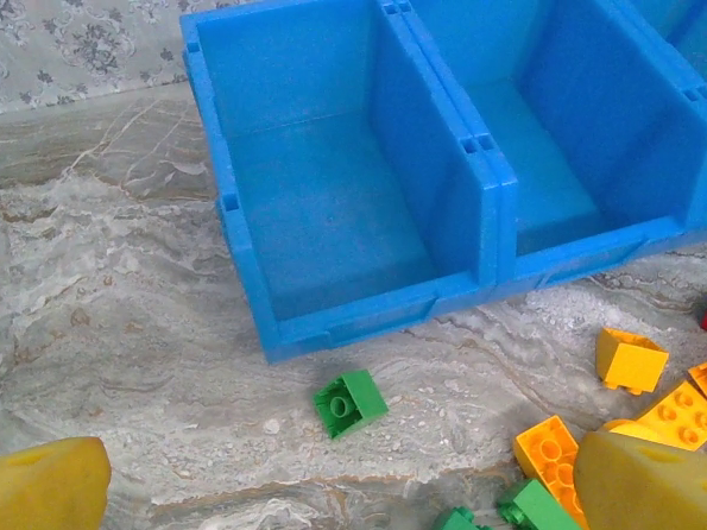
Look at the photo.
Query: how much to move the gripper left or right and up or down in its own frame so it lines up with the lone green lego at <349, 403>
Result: right: 0.3in and down: 4.8in
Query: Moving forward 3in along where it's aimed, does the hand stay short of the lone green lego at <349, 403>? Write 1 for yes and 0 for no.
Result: 1
